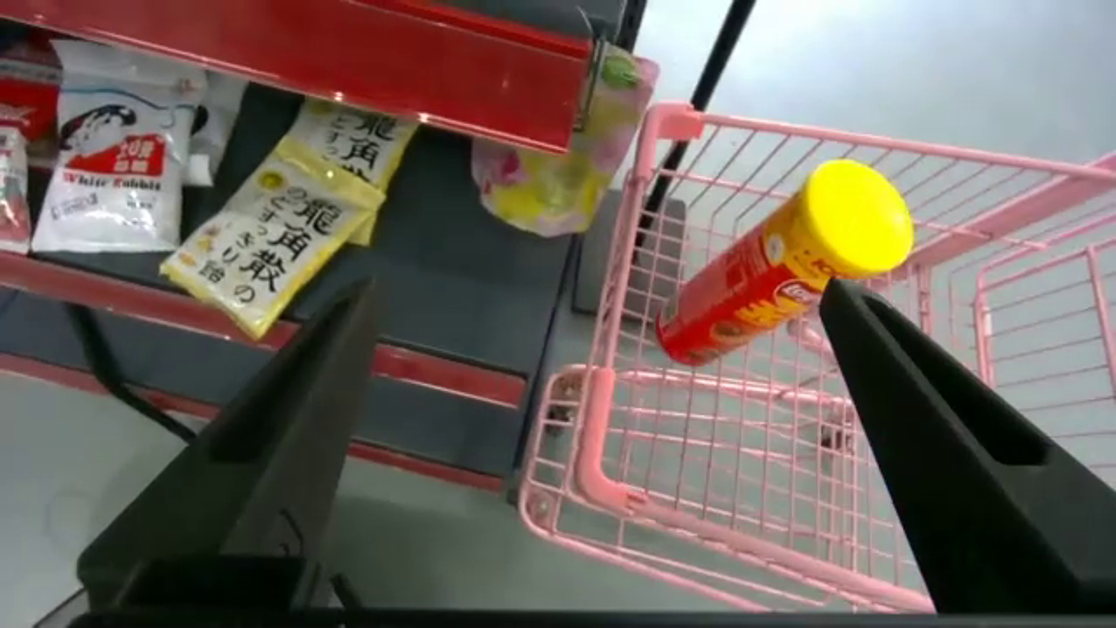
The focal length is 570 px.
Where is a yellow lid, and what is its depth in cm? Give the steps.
Pixel: (855, 206)
Opposite edges: (825, 165), (890, 270)
Apparent size = √((890 - 825)² + (270 - 165)²) = 123 px
Actual size ≈ 6.8 cm
Distance = focal length × actual size / apparent size = 570 × 6.8 / 123 = 31.5 cm
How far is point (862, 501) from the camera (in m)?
1.103
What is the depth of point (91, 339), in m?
0.921
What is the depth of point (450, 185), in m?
0.637
